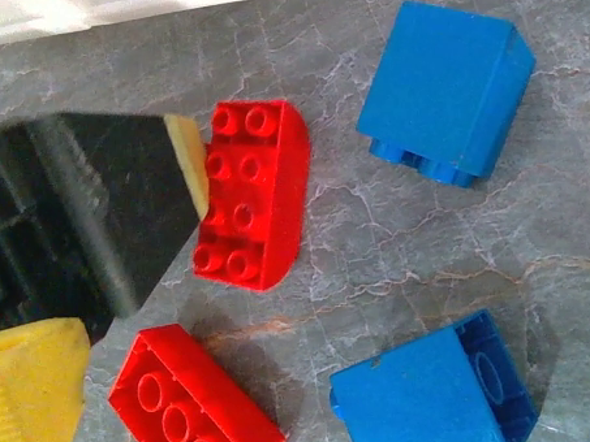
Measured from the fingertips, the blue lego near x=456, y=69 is 2.8 in away.
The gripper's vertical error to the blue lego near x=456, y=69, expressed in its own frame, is 1.4 in up.
